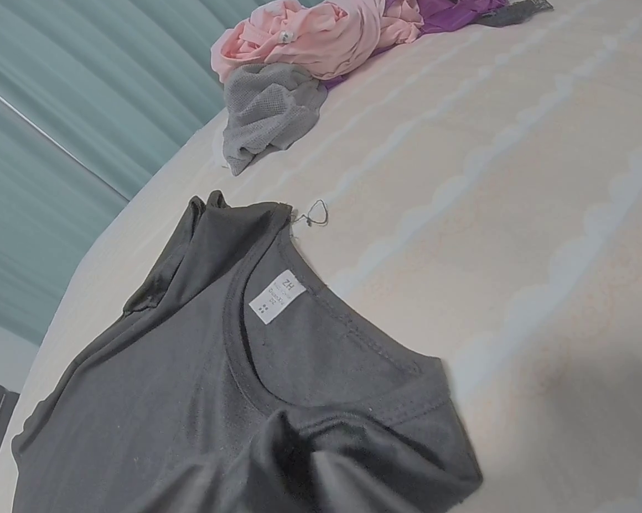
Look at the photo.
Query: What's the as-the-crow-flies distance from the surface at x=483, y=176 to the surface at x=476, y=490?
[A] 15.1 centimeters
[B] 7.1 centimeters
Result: [A] 15.1 centimeters
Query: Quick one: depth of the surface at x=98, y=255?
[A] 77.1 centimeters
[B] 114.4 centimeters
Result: [A] 77.1 centimeters
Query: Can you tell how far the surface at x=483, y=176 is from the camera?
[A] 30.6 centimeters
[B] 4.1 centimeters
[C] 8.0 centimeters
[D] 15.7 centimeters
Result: [D] 15.7 centimeters
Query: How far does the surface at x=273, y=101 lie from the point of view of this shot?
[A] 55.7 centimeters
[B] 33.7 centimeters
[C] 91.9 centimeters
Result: [B] 33.7 centimeters
